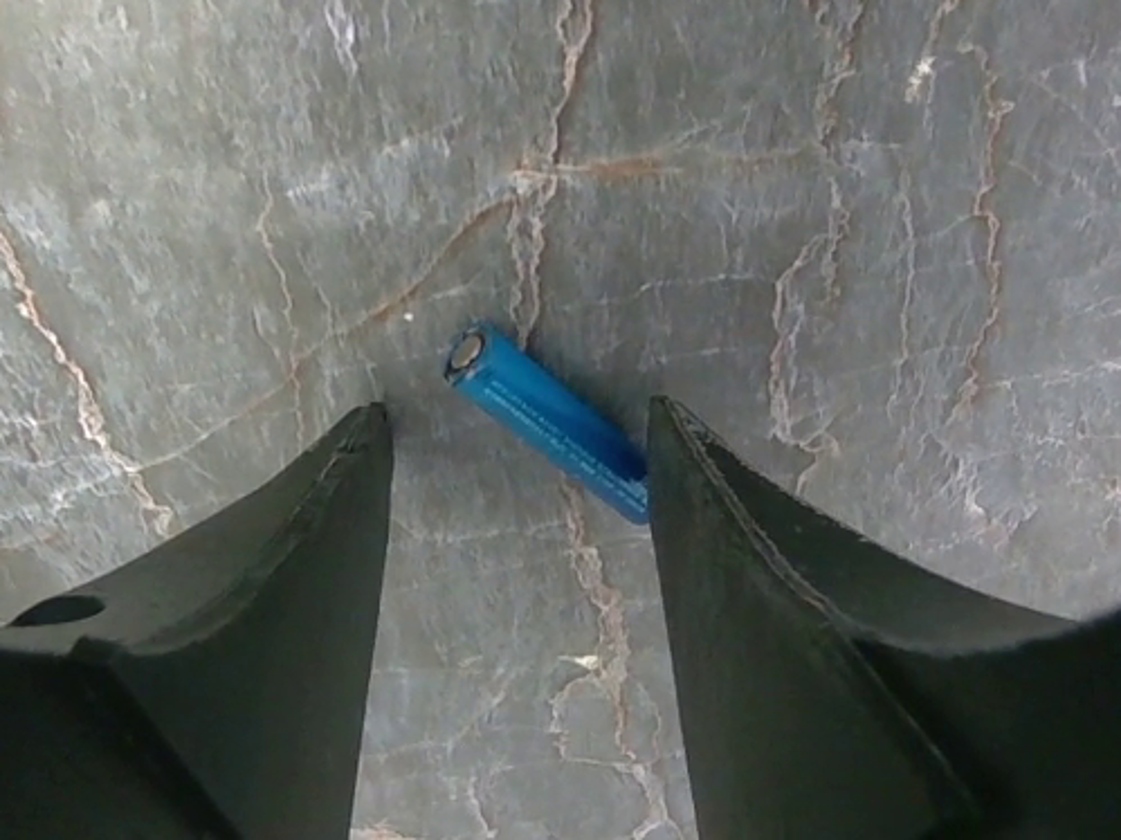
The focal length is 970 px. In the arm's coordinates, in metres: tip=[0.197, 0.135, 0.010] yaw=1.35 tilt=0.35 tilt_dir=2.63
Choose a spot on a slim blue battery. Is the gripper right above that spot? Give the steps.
Slim blue battery: at (493, 373)
Spot straight below the gripper: (516, 415)
Error right in the image ≈ -0.004 m
Error up in the image ≈ 0.012 m
Image right, in the arm's axes = (cos(yaw), sin(yaw)) = (cos(1.35), sin(1.35)) = (0.219, 0.976)
Image up, in the arm's axes = (-sin(yaw), cos(yaw)) = (-0.976, 0.219)
Move = error right × image right + error up × image up = -0.004 × (0.219, 0.976) + 0.012 × (-0.976, 0.219) = (-0.013, -0.001) m
Goal = tip + move = (0.197, 0.135) + (-0.013, -0.001) = (0.184, 0.134) m
Length of the move = √((-0.013)² + (-0.001)²) = 0.013 m
Lined up (within 0.02 m)? 0.013 < 0.02, so yes
